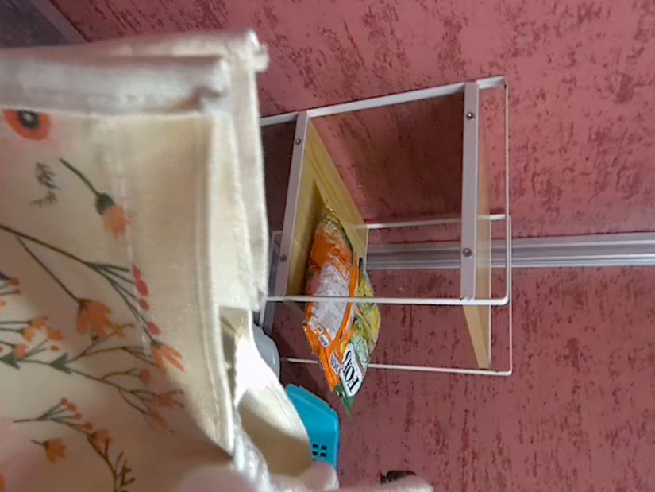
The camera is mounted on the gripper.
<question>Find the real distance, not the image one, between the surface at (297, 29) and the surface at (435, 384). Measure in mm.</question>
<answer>Close to 578mm.</answer>
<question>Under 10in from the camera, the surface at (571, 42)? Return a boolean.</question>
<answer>False</answer>
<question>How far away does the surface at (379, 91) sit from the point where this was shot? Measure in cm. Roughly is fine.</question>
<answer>Close to 58cm.</answer>
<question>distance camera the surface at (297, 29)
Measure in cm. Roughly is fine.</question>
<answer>It's about 50cm away.</answer>
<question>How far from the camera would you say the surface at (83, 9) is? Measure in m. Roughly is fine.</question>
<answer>The camera is 0.48m from the surface at (83, 9).</answer>
